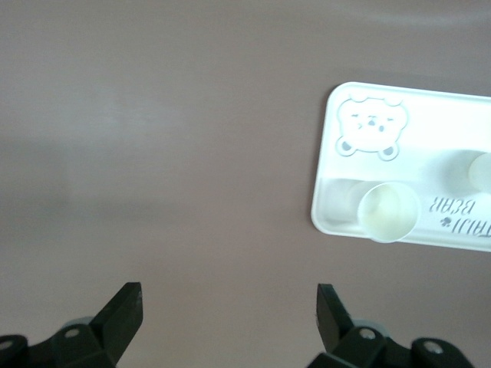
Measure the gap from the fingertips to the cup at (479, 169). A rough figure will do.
43 centimetres, roughly.
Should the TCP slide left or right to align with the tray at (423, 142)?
The answer is right.
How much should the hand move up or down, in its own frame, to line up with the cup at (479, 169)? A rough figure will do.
Move the gripper 7 centimetres up.
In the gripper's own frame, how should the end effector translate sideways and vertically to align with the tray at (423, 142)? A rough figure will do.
You'd move 27 centimetres right and 10 centimetres up.
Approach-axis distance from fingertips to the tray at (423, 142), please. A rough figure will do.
Looks like 28 centimetres.
